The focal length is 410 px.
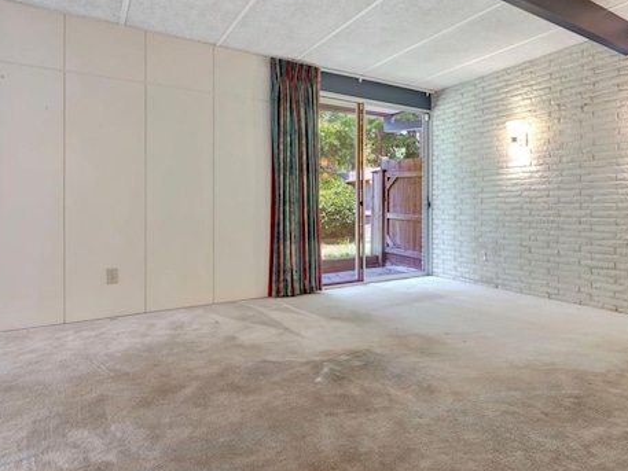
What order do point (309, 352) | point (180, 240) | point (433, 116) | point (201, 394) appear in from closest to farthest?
point (201, 394)
point (309, 352)
point (180, 240)
point (433, 116)

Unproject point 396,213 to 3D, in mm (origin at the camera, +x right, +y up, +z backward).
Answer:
(1434, 388, -7076)

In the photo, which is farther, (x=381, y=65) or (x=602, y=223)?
(x=381, y=65)

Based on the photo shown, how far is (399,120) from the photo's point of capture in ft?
22.3

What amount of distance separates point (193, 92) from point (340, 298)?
2.64 metres

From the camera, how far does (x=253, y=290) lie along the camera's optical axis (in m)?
4.59

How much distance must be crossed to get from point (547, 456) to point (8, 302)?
3862 mm

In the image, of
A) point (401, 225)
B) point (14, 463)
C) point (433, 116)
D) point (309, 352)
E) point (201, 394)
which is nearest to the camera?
point (14, 463)

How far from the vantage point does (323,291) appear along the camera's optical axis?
492 cm

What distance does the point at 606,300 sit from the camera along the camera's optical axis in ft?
12.9

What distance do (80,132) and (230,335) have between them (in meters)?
2.23

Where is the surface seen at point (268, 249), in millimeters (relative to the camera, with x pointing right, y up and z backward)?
(-500, -147, -4662)

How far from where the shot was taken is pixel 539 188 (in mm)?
4526

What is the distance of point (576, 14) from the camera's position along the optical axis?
3.15m

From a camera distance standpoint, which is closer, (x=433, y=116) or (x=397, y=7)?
(x=397, y=7)

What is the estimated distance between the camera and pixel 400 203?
702 cm

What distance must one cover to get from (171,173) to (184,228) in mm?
559

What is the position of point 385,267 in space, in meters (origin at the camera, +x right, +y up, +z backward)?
(1.25, -0.54, -7.15)

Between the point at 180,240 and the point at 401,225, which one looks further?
the point at 401,225

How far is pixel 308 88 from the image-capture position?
4.73 metres

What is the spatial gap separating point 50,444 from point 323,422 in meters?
1.16

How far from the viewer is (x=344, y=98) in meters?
5.17

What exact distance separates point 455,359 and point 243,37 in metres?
3.44
